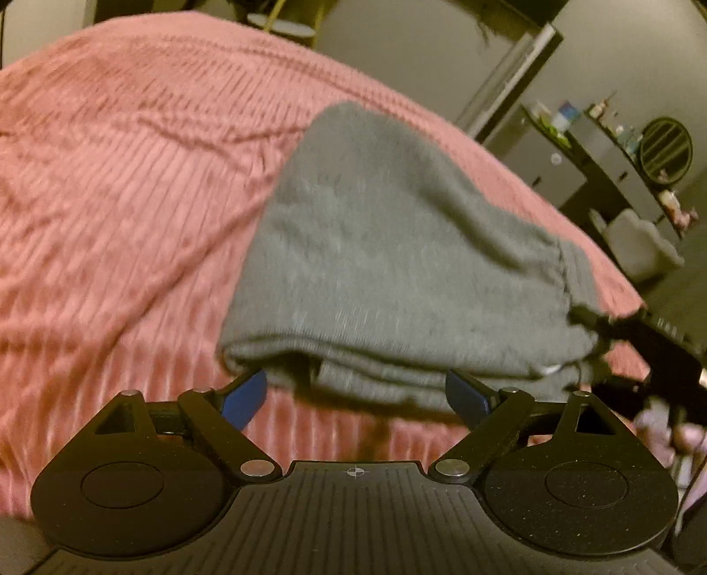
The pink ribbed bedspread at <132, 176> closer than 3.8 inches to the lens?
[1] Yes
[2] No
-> [2] No
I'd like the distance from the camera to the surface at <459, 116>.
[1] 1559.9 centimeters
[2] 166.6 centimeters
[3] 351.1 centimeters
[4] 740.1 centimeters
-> [2] 166.6 centimeters
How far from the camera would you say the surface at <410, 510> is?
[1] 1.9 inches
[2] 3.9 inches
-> [1] 1.9 inches
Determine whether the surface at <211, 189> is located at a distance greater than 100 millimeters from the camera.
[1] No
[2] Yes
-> [2] Yes
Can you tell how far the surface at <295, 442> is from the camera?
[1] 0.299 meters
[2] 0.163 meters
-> [2] 0.163 meters
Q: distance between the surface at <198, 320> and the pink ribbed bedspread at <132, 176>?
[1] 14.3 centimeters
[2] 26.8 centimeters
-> [1] 14.3 centimeters
